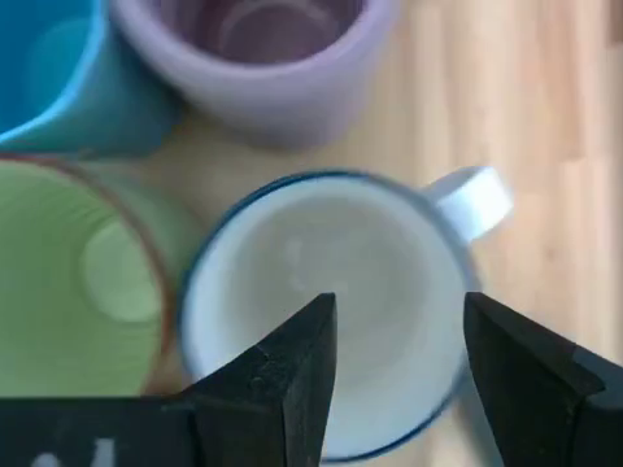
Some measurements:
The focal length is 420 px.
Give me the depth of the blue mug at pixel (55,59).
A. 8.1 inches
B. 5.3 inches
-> A.
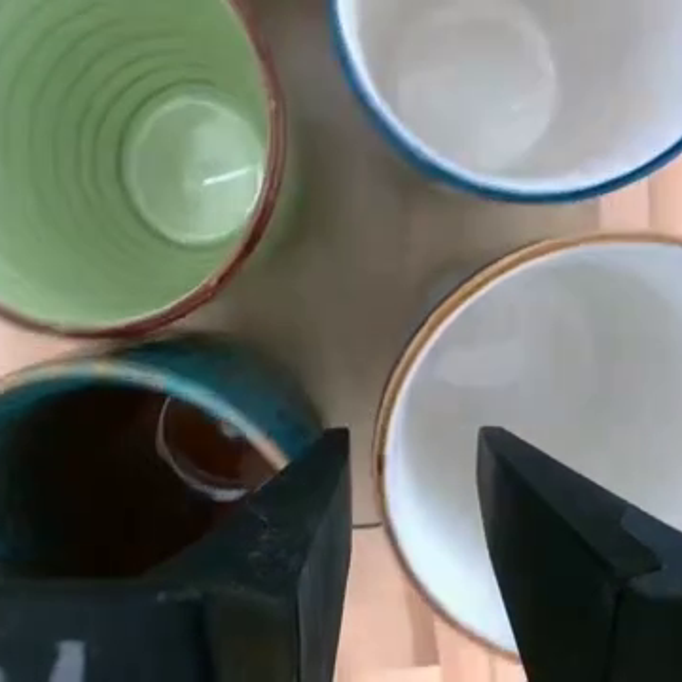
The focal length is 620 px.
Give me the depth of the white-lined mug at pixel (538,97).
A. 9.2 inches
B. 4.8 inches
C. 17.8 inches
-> A.
